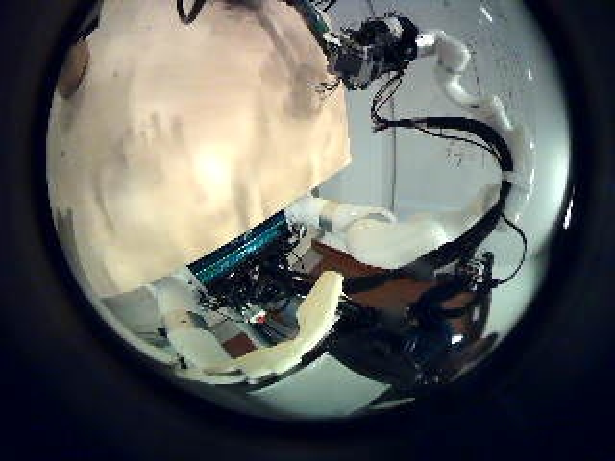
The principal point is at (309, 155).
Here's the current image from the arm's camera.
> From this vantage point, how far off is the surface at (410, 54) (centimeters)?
Roughly 26 cm.
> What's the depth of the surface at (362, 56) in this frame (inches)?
Roughly 9 in.
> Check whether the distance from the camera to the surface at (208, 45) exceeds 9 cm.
Yes.
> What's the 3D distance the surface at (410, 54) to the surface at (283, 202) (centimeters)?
Roughly 51 cm.
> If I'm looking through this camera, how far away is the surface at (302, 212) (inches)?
Roughly 17 in.
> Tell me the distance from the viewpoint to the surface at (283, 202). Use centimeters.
Roughly 40 cm.
